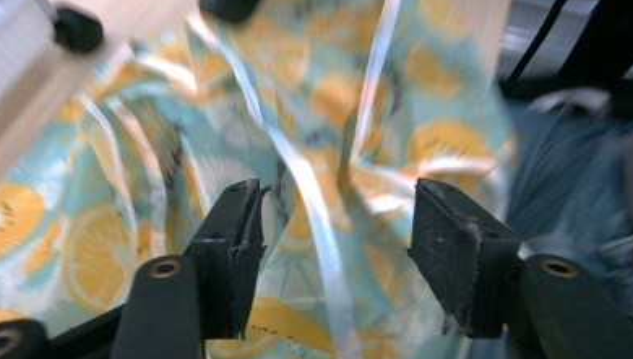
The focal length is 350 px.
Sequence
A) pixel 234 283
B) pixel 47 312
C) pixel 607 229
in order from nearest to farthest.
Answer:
pixel 234 283, pixel 47 312, pixel 607 229

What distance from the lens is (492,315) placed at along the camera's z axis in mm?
75

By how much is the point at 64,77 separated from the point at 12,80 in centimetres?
5.9

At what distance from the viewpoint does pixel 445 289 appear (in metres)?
0.086

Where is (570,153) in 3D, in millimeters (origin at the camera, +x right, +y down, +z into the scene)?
(220, -22, 306)

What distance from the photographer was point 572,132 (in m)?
0.328

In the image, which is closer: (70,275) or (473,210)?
(473,210)

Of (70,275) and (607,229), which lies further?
(607,229)

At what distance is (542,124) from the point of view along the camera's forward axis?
336 mm

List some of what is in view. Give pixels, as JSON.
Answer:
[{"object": "white trim strip", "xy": [318, 221]}, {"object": "crumpled cloth", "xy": [307, 148]}]

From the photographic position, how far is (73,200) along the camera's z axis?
169 mm

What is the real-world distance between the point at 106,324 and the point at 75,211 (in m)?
0.132

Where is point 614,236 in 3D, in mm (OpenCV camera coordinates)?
(205, 39, 244)

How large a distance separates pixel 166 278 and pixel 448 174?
163 mm

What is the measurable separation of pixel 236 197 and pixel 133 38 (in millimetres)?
297

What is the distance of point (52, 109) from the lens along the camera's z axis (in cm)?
27.9

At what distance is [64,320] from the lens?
14.8 cm

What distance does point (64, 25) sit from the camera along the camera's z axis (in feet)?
0.898
